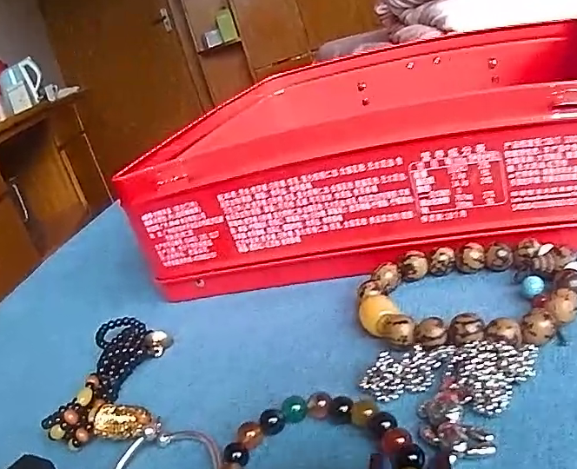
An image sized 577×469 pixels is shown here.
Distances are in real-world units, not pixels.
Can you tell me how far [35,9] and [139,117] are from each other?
48.70 inches

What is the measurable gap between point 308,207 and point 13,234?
133.8 cm

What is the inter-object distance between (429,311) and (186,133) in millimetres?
190

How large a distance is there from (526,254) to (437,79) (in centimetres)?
24.1

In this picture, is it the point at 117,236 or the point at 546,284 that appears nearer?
the point at 546,284

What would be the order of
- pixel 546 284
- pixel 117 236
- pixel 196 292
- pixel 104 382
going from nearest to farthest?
pixel 546 284 < pixel 104 382 < pixel 196 292 < pixel 117 236

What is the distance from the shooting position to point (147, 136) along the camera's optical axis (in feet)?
12.89

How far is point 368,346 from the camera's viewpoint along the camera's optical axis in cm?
17.4

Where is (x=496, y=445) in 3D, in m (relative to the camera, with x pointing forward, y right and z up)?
(0.118, 0.051, -0.052)

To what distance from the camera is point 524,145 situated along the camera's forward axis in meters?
0.17

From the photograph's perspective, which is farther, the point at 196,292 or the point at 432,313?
the point at 196,292

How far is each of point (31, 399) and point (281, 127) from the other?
275 mm

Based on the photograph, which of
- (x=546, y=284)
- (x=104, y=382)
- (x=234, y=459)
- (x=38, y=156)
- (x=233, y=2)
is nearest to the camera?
(x=234, y=459)

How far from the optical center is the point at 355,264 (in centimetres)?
21.9

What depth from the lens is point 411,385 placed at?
147 millimetres

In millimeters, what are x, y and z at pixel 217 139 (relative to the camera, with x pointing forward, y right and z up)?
(337, -46, 61)

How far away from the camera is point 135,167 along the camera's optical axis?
0.26 m

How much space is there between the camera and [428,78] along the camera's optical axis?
1.265ft

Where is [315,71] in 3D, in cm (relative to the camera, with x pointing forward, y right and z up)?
(41.1, 1.7, 12.9)

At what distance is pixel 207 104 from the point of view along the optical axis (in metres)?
3.84

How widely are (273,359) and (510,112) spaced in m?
0.12

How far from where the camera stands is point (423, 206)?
0.20 meters

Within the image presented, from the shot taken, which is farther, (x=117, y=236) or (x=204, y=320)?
(x=117, y=236)
